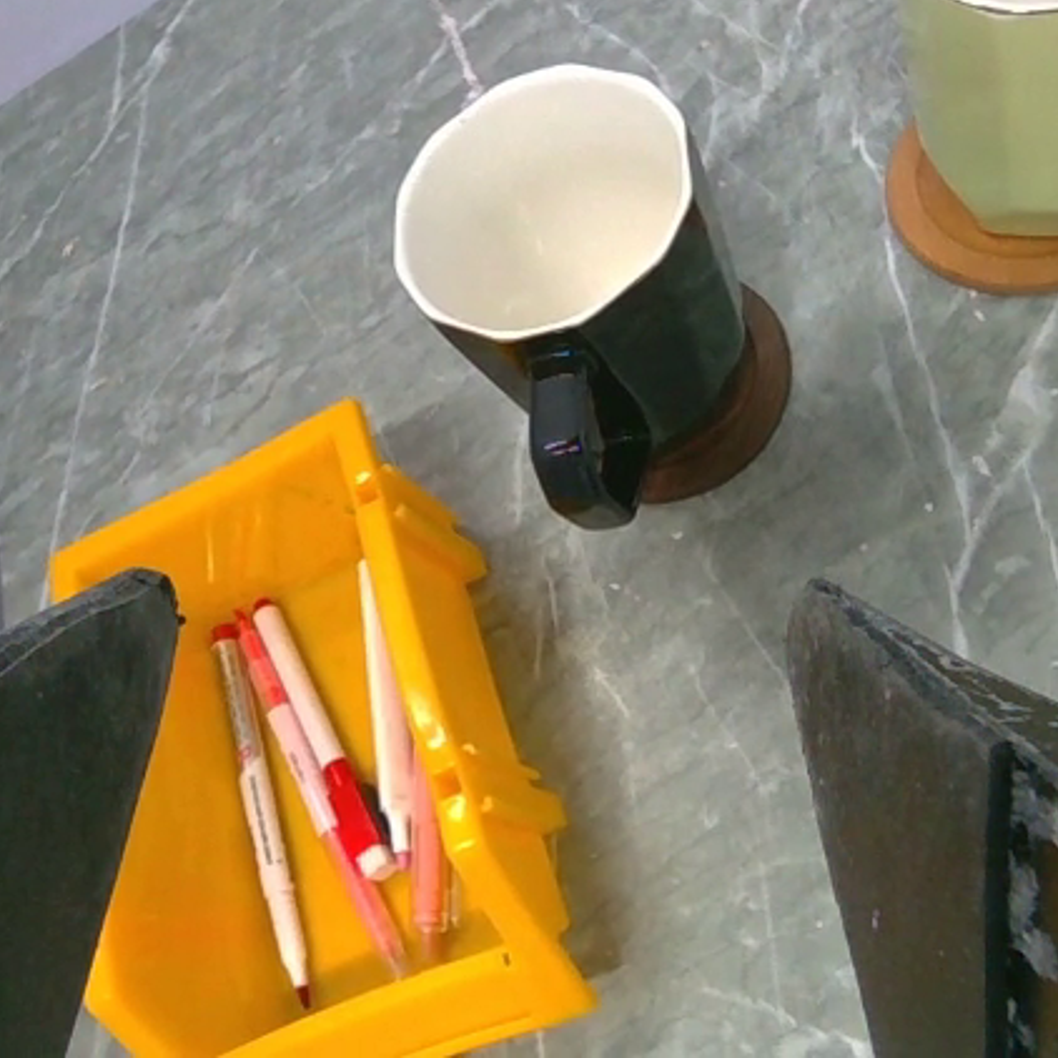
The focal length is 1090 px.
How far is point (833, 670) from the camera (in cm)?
12.8
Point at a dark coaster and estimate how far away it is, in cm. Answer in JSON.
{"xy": [695, 467], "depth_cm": 35.3}
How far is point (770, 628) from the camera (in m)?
0.335
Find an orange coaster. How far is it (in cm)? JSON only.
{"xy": [989, 261], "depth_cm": 34.5}
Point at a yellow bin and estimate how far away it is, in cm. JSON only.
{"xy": [267, 530], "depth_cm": 36.3}
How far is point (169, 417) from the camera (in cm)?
47.0
